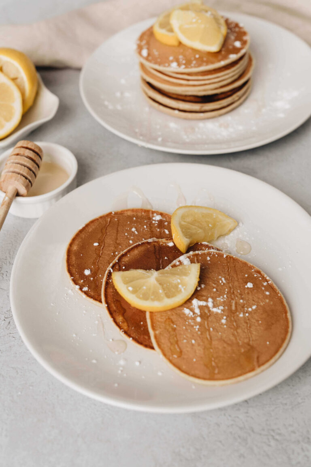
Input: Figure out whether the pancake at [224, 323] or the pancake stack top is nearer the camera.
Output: Should be the pancake.
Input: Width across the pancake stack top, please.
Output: About 109 millimeters across.
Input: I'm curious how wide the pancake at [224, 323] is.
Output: I'd say 95 millimeters.
